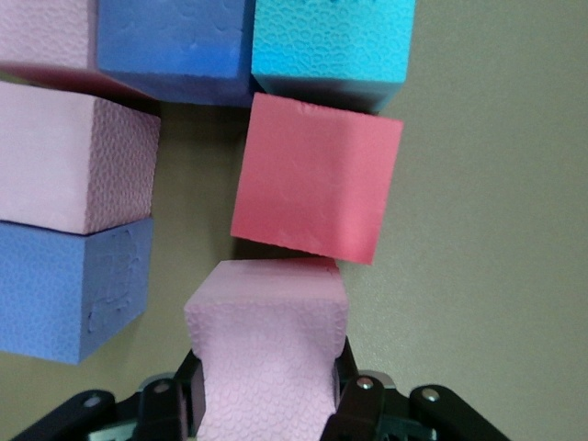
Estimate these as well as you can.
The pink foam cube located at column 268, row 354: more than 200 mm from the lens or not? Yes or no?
No.
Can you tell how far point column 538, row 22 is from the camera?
Somewhere near 184 mm.
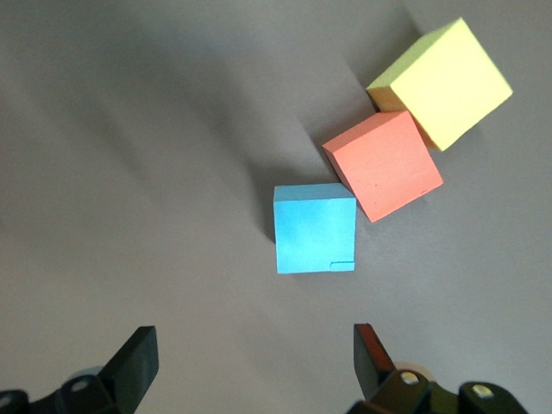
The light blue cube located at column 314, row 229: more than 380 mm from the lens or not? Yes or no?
No.
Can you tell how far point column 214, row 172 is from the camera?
Somewhere near 299 mm.
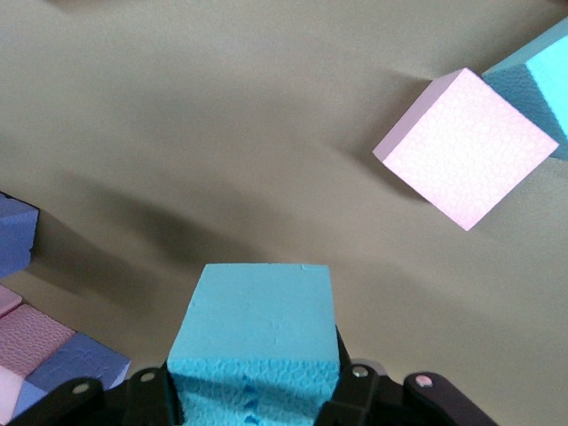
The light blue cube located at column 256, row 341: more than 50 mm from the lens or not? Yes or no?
Yes.
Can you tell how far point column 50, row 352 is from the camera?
Somewhere near 301 mm.
